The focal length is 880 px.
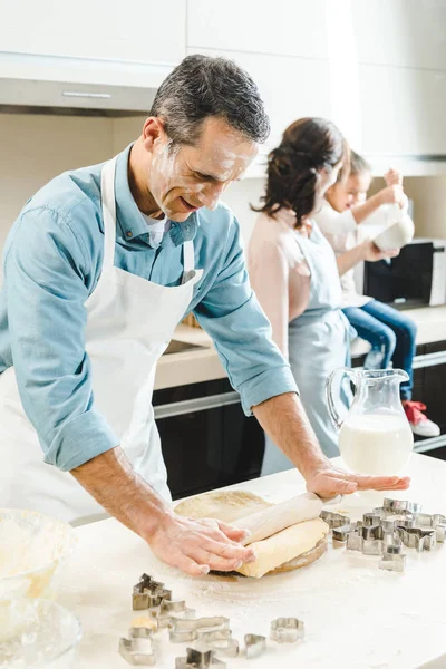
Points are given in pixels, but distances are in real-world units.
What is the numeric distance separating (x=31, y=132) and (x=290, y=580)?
1982 mm

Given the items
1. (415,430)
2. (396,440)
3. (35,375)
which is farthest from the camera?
(415,430)

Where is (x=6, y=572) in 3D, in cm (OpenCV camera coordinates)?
(-28, 30, 112)

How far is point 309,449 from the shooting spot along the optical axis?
147cm

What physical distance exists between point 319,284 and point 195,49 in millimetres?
802

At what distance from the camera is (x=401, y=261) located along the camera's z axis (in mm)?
3379

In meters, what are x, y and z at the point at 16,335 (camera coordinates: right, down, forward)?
(-0.29, 0.00, 1.21)

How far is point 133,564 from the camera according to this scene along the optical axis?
1.20 metres

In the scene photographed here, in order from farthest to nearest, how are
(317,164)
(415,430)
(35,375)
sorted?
(415,430)
(317,164)
(35,375)

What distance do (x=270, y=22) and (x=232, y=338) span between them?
5.09 feet

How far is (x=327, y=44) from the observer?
116 inches

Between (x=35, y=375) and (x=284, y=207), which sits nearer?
(x=35, y=375)

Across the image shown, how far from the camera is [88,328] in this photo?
4.86ft

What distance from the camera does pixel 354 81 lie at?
306cm

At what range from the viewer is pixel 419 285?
3.45m

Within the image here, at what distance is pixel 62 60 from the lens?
2.29 meters

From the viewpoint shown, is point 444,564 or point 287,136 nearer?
point 444,564

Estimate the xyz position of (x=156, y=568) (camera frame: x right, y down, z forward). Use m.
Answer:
(-0.09, 0.32, 1.19)

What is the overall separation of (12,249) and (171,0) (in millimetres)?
1487

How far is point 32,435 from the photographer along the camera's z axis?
1.53 meters

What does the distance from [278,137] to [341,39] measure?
465 millimetres

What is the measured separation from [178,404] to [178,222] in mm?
1129
